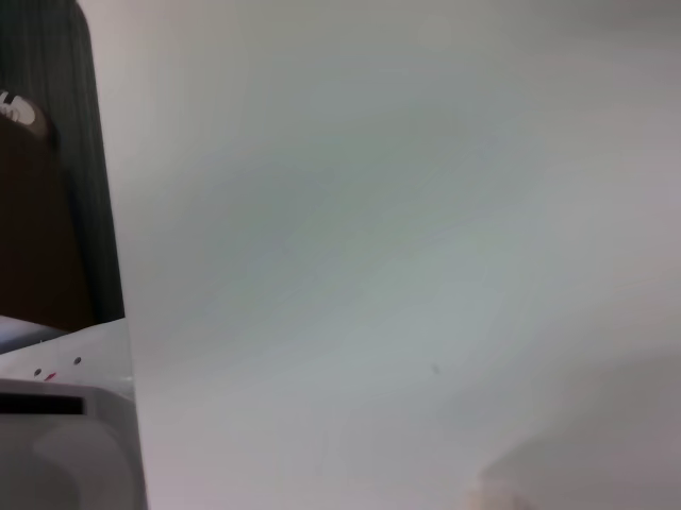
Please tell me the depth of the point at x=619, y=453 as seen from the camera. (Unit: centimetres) 18.7 centimetres.
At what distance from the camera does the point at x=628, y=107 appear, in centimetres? About 20.8 centimetres from the camera.
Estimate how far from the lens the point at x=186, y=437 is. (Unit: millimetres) 219 millimetres from the camera.
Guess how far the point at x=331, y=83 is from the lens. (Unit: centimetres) It's 23.5 centimetres away.
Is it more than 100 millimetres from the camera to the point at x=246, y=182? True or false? true
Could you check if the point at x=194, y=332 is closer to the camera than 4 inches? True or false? false
